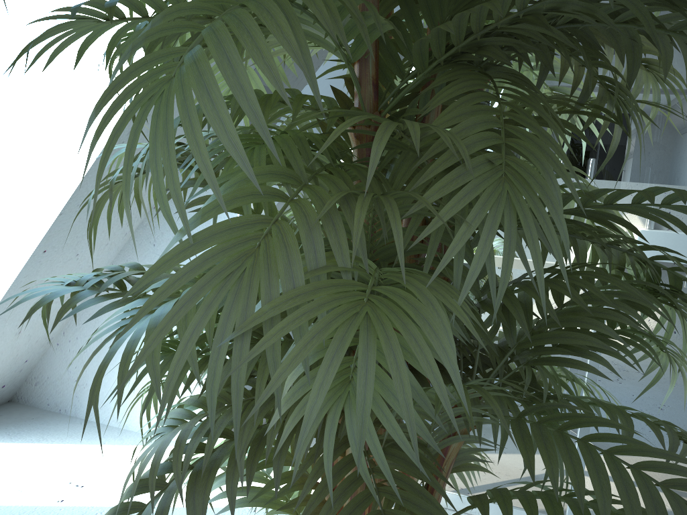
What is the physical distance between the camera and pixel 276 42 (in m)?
0.76

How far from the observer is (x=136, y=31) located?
67 cm

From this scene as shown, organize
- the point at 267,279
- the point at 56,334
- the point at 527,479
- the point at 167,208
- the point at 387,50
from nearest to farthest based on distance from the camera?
1. the point at 267,279
2. the point at 167,208
3. the point at 387,50
4. the point at 527,479
5. the point at 56,334

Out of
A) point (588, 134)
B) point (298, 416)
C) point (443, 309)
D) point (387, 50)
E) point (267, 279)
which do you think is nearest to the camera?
point (267, 279)

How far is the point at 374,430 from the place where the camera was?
46cm

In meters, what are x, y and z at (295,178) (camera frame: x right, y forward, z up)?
(-0.04, 0.44, 0.06)

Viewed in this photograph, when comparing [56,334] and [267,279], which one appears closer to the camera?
[267,279]

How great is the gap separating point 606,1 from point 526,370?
1412 millimetres

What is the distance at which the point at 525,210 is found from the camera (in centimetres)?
42

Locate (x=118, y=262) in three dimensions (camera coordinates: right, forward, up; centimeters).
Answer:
(-86, 228, -2)

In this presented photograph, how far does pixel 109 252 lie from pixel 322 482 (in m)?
1.85

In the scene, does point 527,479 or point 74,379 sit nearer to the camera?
point 527,479

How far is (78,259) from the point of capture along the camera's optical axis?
209 centimetres

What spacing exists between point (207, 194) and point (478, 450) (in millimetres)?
1657

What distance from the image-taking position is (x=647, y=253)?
7.70 feet

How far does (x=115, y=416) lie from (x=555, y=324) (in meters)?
2.12

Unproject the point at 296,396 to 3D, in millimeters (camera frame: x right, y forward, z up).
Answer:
(-39, 497, -116)

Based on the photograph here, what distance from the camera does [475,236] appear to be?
69 centimetres

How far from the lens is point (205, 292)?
0.36 meters

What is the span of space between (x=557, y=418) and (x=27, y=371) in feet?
7.89

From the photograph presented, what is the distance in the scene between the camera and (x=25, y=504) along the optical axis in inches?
70.2

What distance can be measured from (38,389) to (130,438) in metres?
0.51

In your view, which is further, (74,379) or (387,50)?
(74,379)
